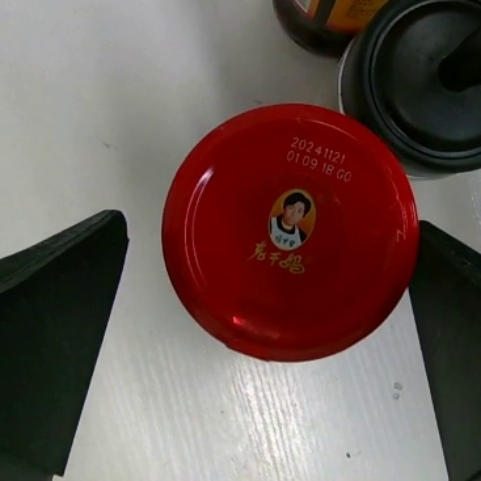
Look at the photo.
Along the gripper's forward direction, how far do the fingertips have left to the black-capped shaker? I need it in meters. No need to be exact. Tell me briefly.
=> Roughly 0.04 meters.
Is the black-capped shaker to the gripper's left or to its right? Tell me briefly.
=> Easy: right.
